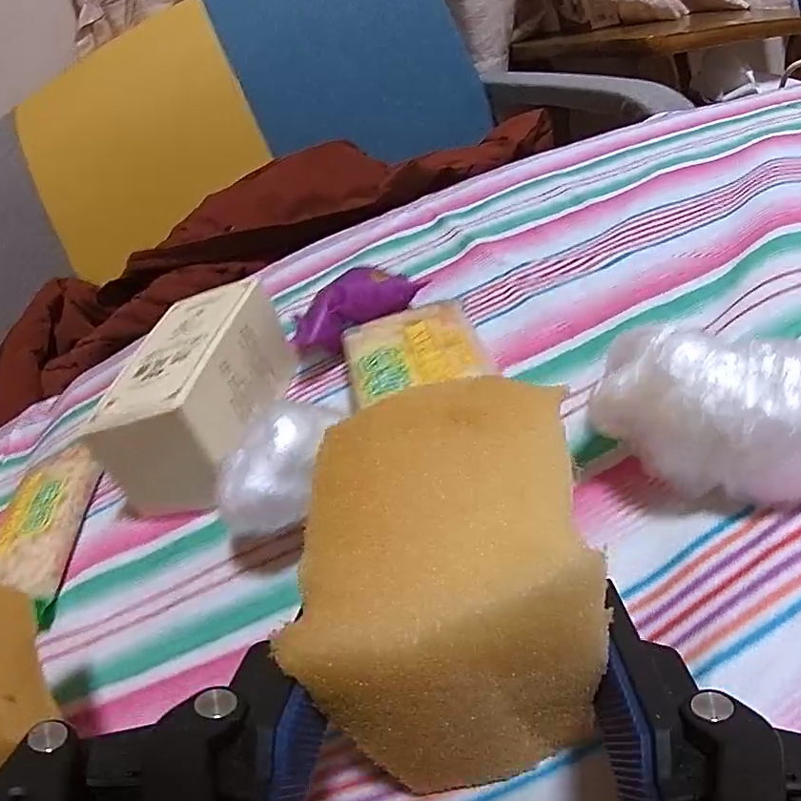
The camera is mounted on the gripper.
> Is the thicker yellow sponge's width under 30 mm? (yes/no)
No
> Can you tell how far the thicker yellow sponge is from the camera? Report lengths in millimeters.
91 mm
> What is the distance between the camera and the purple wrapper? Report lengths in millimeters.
248 mm
